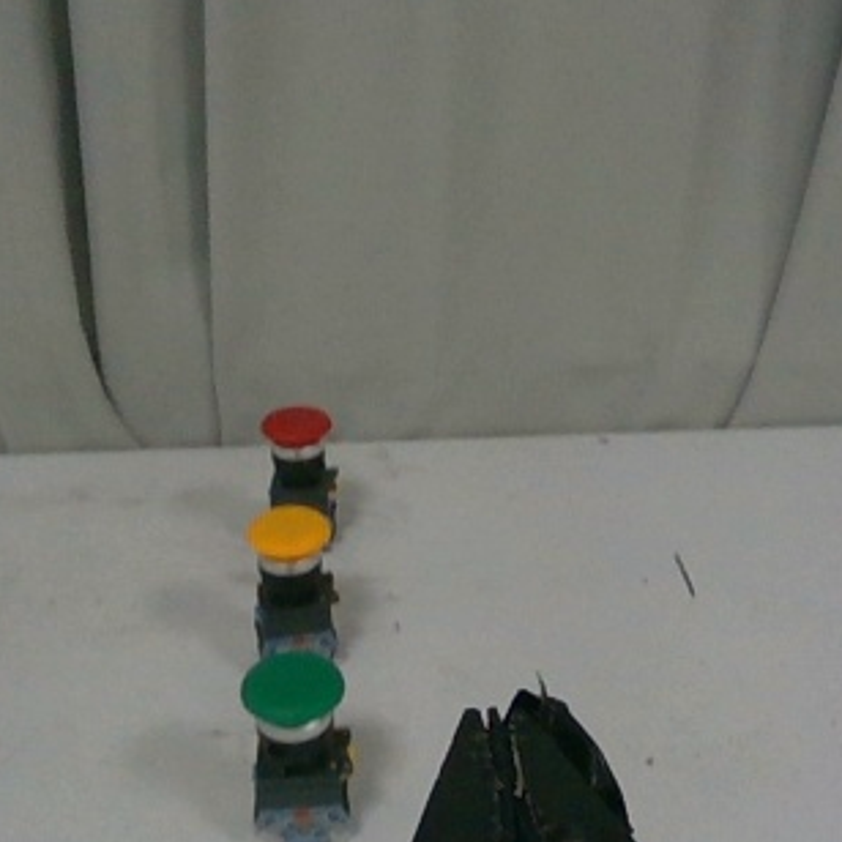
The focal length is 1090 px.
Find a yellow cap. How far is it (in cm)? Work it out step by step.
Position in the image: (288, 534)
Endpoints: (250, 534), (332, 534)
Size in the image = 332 − 250 = 82 px
True size ≈ 3.7 cm
Depth = focal length × true size / size in the image = 1090 × 3.7 / 82 = 49.2 cm
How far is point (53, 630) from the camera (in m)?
0.56
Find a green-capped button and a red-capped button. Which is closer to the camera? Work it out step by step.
Green-capped button: pixel (293, 690), depth ≈ 40.2 cm
Red-capped button: pixel (299, 425), depth ≈ 58.2 cm
Depths: 40.2 < 58.2
Answer: green-capped button
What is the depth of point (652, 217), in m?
0.62
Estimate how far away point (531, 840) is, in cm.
8.0
